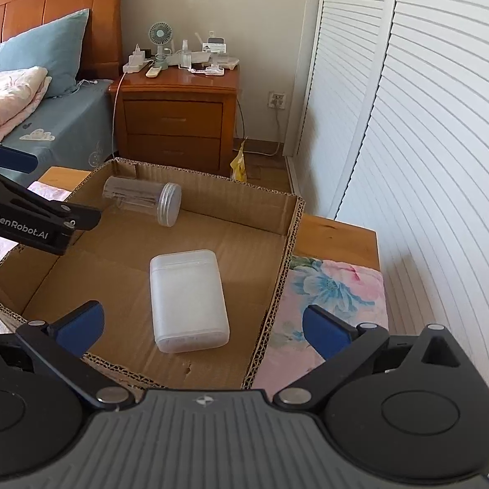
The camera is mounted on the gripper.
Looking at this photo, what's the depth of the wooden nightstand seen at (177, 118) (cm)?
approximately 110.1 cm
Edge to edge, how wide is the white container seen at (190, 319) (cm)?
approximately 6.2 cm
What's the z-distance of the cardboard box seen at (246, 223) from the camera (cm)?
approximately 38.9 cm
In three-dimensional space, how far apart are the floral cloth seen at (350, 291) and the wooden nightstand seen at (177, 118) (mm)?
approximately 959 mm
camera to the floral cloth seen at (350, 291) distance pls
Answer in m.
approximately 0.330 m
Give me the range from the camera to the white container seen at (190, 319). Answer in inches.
approximately 9.7 in
